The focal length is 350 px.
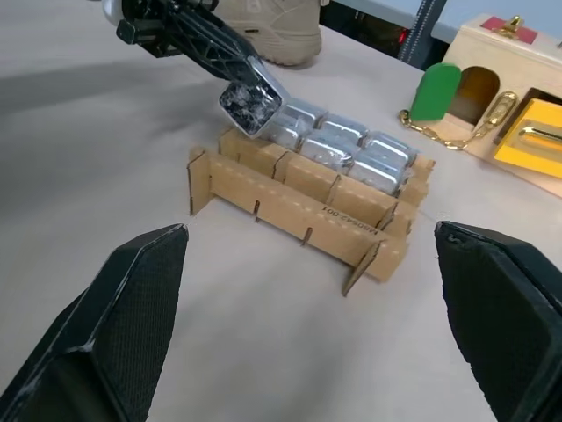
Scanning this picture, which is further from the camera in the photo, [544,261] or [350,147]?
[350,147]

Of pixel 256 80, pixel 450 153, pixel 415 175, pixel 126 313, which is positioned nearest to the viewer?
pixel 126 313

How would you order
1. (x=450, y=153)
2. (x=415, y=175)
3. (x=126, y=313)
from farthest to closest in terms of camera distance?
(x=450, y=153)
(x=415, y=175)
(x=126, y=313)

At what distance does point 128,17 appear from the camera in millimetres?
237

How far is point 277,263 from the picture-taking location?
257mm

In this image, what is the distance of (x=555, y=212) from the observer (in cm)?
37.7

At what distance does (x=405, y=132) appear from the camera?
1.453 ft

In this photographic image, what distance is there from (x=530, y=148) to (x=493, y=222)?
0.334 feet

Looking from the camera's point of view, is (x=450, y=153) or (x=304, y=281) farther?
(x=450, y=153)

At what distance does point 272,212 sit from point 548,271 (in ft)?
0.689

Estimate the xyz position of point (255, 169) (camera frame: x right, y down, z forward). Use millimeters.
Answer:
(-17, -34, 297)

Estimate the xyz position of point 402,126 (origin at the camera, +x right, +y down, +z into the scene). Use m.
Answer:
(0.166, -0.108, 0.453)

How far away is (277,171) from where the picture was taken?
281 mm

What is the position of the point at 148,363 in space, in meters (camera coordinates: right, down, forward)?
(-0.026, 0.032, 0.072)

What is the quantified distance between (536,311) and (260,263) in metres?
0.204

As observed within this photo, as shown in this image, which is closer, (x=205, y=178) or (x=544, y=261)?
(x=544, y=261)

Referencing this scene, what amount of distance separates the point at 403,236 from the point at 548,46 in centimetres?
30.9

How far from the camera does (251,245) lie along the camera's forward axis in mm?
265

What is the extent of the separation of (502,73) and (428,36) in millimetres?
437

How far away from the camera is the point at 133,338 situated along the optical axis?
0.217ft

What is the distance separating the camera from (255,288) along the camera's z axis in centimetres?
23.9

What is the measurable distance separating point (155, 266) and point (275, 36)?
1.564ft

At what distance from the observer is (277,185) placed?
264mm
